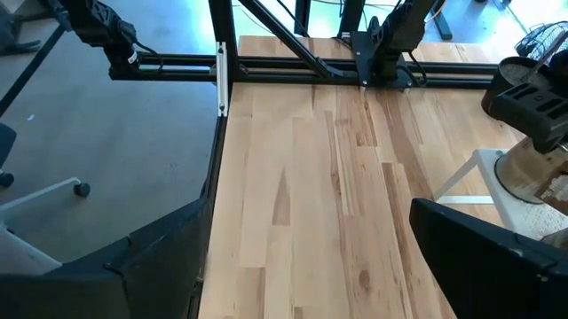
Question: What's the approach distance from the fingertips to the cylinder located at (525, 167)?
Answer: 8.5 inches

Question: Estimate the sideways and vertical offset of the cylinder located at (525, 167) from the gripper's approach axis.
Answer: 10.5 inches to the right; 2.8 inches down

